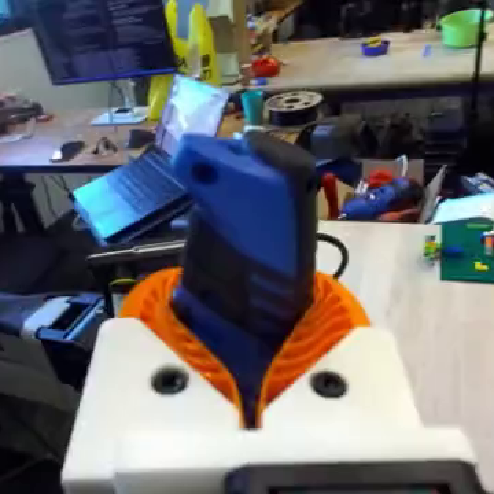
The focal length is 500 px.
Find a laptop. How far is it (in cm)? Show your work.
Pixel: (135, 198)
Endpoints: (97, 237), (225, 92)
Span in pixels = √((225 − 97)² + (237 − 92)²) = 193 px
True span ≈ 42.3 cm
Distance = focal length × true span ÷ span in pixels = 500 × 42.3 ÷ 193 = 109.6 cm
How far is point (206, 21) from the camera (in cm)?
190.9
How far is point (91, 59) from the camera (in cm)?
201.3
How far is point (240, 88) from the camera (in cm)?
221.0
